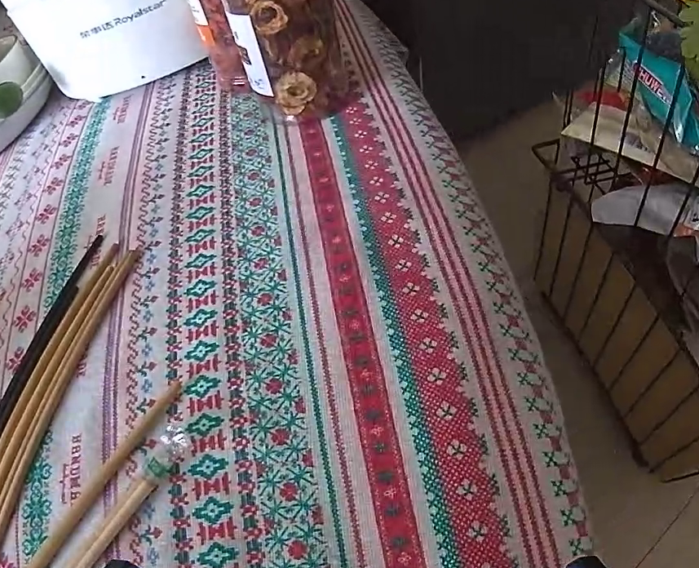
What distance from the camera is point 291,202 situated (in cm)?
25.9

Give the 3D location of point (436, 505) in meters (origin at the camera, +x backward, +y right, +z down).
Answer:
(-0.155, 0.030, 0.073)

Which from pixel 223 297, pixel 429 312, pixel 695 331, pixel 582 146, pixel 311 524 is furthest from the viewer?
pixel 582 146

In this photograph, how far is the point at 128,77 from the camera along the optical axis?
1.117ft

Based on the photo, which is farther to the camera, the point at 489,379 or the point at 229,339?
the point at 229,339

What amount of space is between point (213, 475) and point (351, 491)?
0.183 feet

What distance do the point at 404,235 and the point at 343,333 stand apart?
0.189 feet

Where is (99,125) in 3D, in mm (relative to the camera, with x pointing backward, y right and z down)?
(-351, -191, -137)

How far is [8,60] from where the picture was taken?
336 mm

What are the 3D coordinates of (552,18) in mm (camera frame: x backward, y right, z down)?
(-622, 281, -409)

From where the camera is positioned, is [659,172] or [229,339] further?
[659,172]

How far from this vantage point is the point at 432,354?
19.1 cm

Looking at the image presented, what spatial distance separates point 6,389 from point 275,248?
160mm

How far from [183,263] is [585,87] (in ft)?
2.690

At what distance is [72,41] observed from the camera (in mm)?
304

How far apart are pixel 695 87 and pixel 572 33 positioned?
1.864 ft

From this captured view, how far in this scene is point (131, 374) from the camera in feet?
0.700

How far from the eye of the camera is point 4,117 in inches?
12.55

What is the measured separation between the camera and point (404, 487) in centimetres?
16.2

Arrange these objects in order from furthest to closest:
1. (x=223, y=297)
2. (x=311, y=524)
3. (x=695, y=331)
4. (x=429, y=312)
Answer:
1. (x=695, y=331)
2. (x=223, y=297)
3. (x=429, y=312)
4. (x=311, y=524)

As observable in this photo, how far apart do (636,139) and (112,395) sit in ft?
1.185

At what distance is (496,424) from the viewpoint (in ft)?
0.558

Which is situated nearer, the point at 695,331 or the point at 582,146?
the point at 695,331
